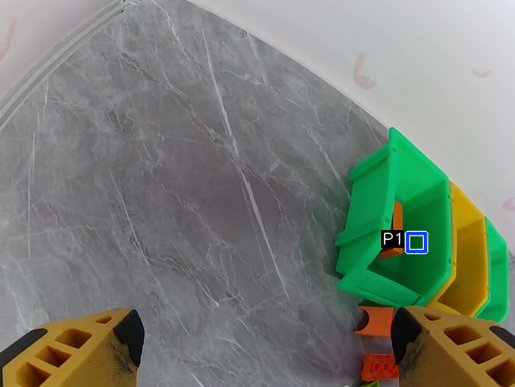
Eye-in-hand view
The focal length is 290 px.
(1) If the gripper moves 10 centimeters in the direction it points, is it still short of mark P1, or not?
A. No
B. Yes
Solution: B. Yes
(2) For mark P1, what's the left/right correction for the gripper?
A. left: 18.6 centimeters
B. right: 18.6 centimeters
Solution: B. right: 18.6 centimeters
